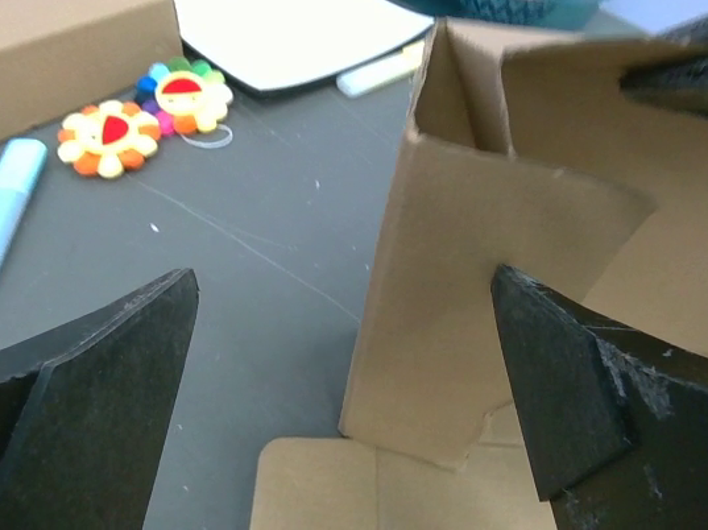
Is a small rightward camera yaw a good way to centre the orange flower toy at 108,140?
No
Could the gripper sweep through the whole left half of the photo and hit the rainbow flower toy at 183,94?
Yes
